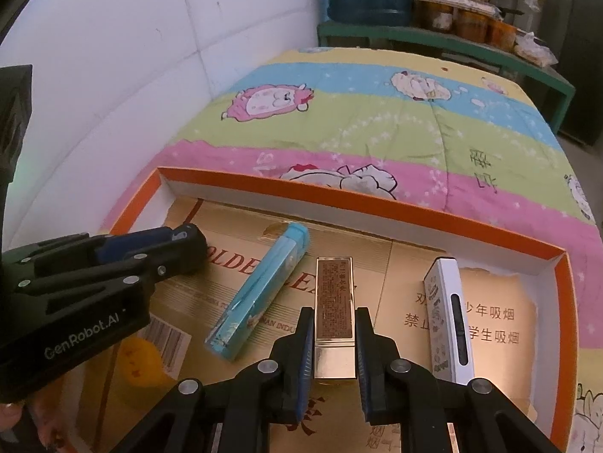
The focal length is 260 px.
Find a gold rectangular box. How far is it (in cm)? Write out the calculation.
Location: (335, 313)
Endpoints: (314, 318), (354, 317)
Apparent size = sqrt((354 - 314)^2 + (318 - 317)^2) = 40 px
Physical size ≈ 1.7 cm
Depth = focal length * physical size / apparent size = 260 * 1.7 / 40 = 11.1 cm
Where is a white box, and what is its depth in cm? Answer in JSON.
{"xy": [448, 318], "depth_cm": 10.9}
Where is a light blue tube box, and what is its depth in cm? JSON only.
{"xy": [260, 296], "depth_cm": 12.1}
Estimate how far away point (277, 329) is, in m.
0.130
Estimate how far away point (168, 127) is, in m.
0.261
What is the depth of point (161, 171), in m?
0.170
